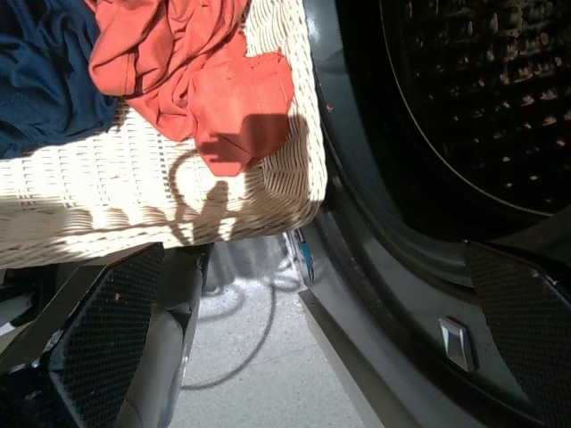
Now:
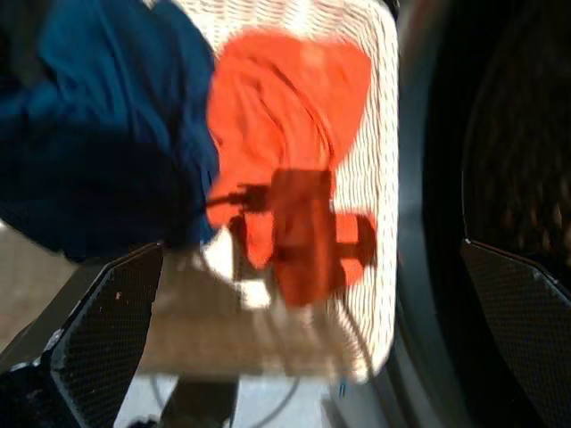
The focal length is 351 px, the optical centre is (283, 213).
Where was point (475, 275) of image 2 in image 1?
on the gripper
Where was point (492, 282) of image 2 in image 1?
on the gripper
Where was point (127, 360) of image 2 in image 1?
on the gripper
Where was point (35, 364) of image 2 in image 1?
on the gripper
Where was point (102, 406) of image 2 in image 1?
on the gripper
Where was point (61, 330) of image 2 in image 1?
on the gripper
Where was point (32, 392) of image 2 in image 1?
on the gripper
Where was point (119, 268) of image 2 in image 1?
on the gripper
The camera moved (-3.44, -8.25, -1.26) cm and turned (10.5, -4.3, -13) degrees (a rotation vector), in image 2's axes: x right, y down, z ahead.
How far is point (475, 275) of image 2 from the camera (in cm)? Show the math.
Same point in image 1: it moves with the camera, so can't triangulate
Depth: about 9.6 cm
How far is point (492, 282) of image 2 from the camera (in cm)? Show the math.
Same point in image 1: it moves with the camera, so can't triangulate
Depth: about 8.8 cm
